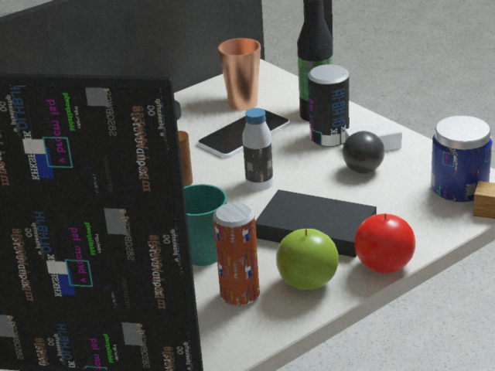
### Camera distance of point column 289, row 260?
1.37 meters.

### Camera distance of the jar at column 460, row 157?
1.52 meters.

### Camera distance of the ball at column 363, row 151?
1.61 meters.

